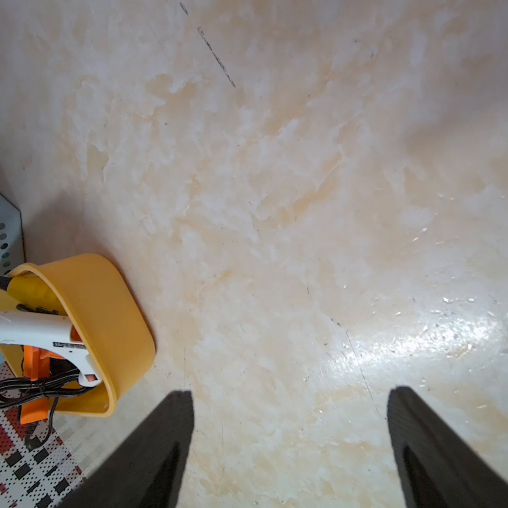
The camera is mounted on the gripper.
What is the forward (approach-axis) distance from the jaw tips to the glue gun @ (x=27, y=329)? Roughly is fine. -> 14 centimetres.
is the glue gun @ (x=27, y=329) on the gripper's right side -> No.
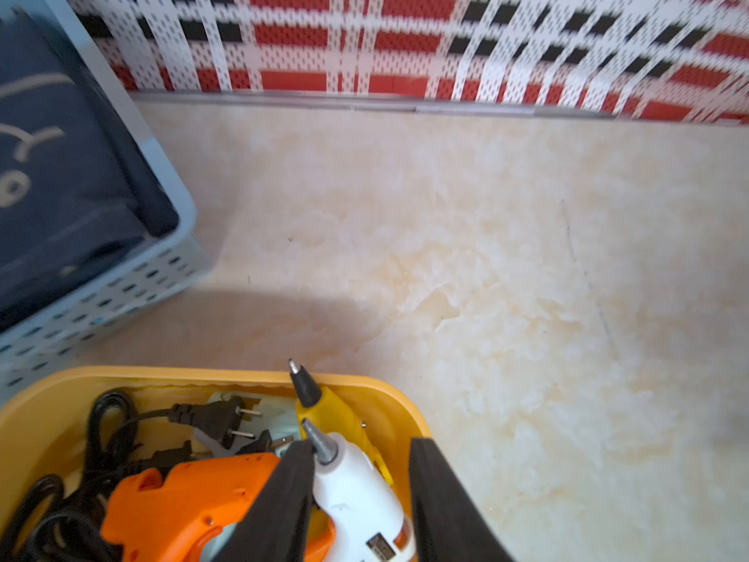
What is the forward (approach-axis) distance from the jaw tips to the yellow glue gun @ (x=328, y=409)? Roughly is fine. -> 6 centimetres.
is the yellow glue gun @ (x=328, y=409) on the gripper's right side -> No.
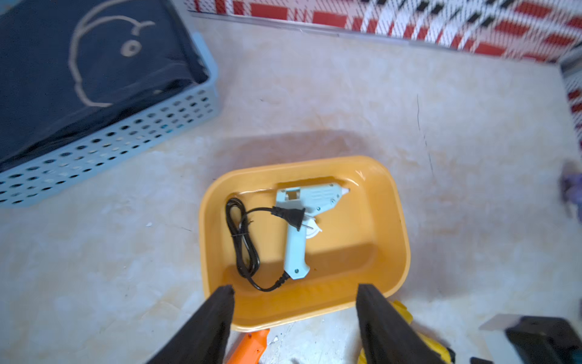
What is the forward (approach-axis) distance from the jaw tips to the pale-blue glue gun @ (x=310, y=198)? Roughly is fine. -> 18 centimetres.
is the pale-blue glue gun @ (x=310, y=198) on the gripper's right side -> Yes.
